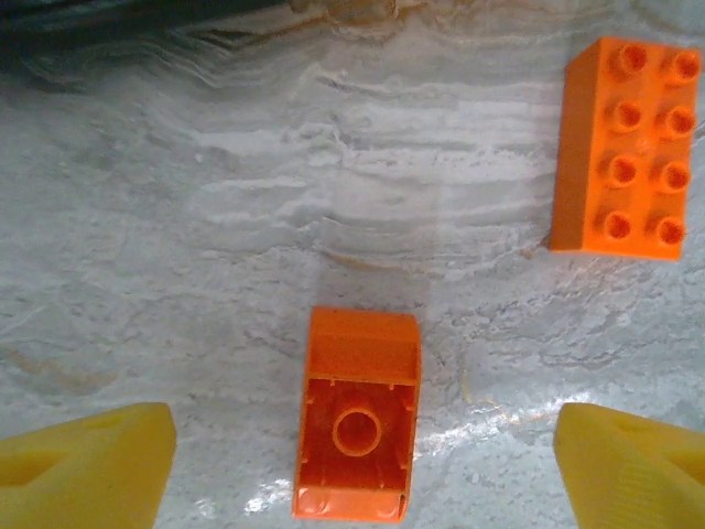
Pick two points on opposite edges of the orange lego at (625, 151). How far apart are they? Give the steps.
Real span ≈ 6.2 cm
Endpoints: (616, 254), (636, 41)
Span in pixels = √((636 - 616)² + (254 - 41)²) = 214 px
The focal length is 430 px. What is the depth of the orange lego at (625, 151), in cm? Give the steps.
Distance = focal length × real span / span in pixels = 430 × 6.2 / 214 = 12.5 cm
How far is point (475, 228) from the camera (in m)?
0.142
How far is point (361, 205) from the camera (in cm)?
13.9
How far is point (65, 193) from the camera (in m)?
0.132
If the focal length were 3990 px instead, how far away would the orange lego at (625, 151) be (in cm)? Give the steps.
Distance = focal length × real span / span in pixels = 3990 × 6.2 / 214 = 115.6 cm
